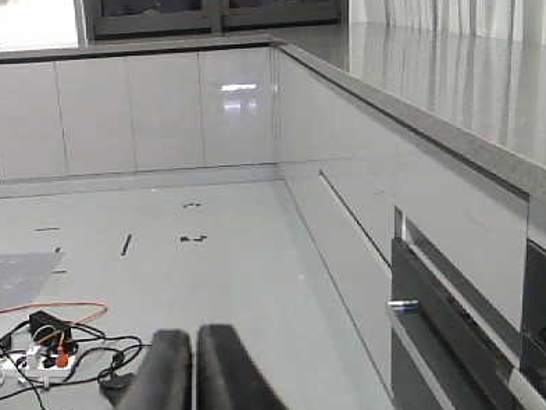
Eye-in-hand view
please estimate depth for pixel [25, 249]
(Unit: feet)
10.0 ft

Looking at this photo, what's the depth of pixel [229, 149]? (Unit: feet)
13.0 ft

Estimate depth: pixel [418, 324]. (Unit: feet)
4.6 ft

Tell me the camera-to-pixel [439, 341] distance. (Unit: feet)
4.3 ft

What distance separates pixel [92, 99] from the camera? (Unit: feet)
12.4 ft

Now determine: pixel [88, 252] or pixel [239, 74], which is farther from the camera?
pixel [239, 74]

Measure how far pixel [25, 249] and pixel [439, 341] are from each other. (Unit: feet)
7.4 ft

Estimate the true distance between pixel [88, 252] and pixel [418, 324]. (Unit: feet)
6.3 ft

